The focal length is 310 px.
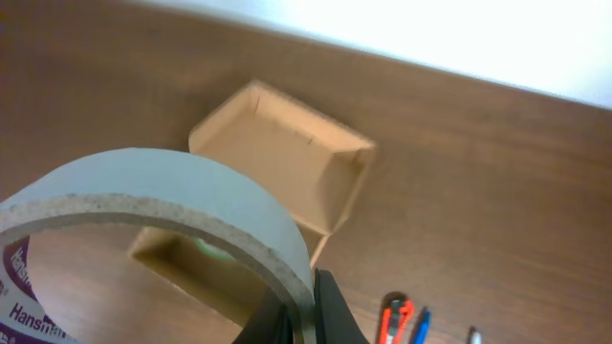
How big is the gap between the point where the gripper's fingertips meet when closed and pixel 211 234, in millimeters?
42

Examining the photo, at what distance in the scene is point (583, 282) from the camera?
0.439 meters

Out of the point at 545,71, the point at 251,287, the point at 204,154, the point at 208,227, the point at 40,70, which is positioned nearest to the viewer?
the point at 208,227

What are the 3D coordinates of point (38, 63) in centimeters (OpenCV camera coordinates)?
(-45.4, -18.5, 52.8)

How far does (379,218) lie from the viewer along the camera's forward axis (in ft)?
1.514

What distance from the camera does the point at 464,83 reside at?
51.9cm

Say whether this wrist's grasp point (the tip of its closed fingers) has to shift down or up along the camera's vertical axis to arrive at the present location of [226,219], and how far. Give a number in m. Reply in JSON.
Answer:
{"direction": "up", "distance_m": 0.025}

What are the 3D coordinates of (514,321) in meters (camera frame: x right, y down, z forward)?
(0.293, 0.208, 0.425)

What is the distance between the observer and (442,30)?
454 millimetres

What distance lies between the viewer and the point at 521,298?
0.433 m

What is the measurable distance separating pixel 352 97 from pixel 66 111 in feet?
1.543

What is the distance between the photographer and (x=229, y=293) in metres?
0.427

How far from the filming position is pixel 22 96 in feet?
1.678

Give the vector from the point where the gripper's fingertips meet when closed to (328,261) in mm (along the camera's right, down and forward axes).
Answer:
(36, 95, 350)

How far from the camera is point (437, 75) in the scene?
523 millimetres

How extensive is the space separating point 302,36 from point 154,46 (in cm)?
25.9

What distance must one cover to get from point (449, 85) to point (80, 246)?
0.629 meters

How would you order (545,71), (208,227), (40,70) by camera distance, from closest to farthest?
1. (208,227)
2. (545,71)
3. (40,70)

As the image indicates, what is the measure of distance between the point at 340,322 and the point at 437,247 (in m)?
0.438

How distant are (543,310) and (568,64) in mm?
356

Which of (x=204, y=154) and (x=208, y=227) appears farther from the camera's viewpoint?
(x=204, y=154)

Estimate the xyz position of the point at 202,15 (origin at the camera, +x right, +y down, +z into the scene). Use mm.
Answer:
(-181, -279, 553)

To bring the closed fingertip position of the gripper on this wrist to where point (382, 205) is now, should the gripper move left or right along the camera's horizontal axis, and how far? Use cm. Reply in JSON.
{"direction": "right", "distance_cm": 12.0}

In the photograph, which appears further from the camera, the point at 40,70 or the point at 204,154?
the point at 40,70

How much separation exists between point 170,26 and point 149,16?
0.045 metres

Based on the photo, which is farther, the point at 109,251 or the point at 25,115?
the point at 25,115

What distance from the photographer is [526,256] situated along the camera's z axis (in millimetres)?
448
